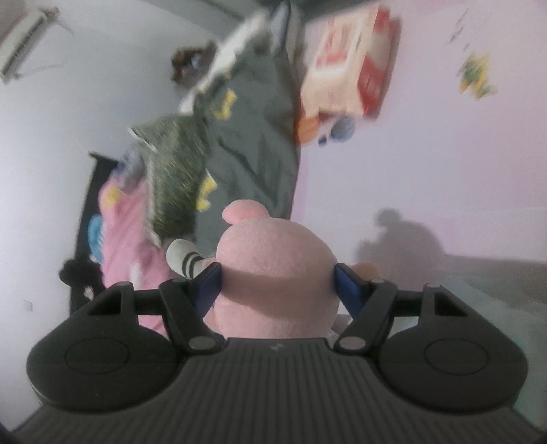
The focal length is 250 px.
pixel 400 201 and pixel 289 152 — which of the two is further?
pixel 289 152

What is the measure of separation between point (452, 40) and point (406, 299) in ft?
1.10

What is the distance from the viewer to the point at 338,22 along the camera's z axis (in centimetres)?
30.7

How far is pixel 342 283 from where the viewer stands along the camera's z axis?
0.379ft

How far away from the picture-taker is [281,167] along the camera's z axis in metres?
0.38

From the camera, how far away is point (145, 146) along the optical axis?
71.4cm

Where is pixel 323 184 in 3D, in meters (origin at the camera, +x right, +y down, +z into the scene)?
(0.061, -0.035, 0.338)

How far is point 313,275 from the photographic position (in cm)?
11.6

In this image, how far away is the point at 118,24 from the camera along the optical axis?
64.20 inches

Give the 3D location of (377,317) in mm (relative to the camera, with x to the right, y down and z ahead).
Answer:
(30, 32, 67)

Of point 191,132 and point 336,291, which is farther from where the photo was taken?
point 191,132

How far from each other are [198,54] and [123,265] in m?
2.38

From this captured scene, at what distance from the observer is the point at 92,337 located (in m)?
0.05

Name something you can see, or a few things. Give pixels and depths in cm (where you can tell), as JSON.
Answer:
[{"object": "grey-and-white striped limb", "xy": [185, 261]}, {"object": "pink plush toy", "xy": [277, 270], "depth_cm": 11.7}]

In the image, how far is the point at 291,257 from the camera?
4.70 inches

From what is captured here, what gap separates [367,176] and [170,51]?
2780 millimetres

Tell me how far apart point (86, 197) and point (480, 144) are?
2.32 m
